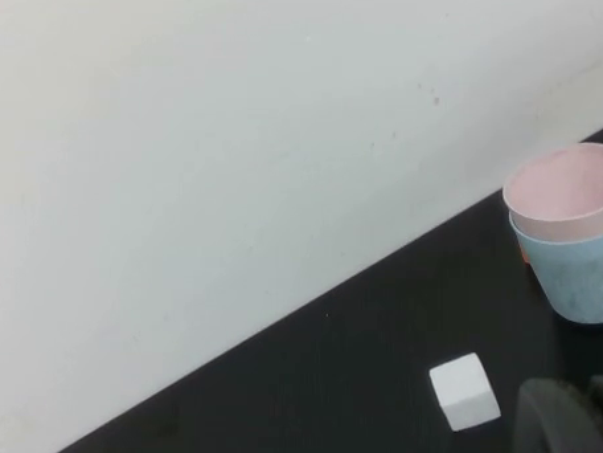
The distance between the camera and point [16, 113] comes out to 0.538 meters.
The distance between the camera and point [353, 264] comes out to 0.707 meters.
The distance between the camera and point [573, 135] comes out to 0.735 meters.
The distance between the camera and point [140, 367] comes out to 0.671 meters.
The distance between the camera and point [29, 160] comes out to 0.557 meters.
The distance between the camera and point [446, 77] comes out to 0.656 meters.
distance from point [216, 380] to point [573, 135] is roughly 0.384 meters
Going straight from point [446, 77] to point [16, 113] covers 0.333 meters.
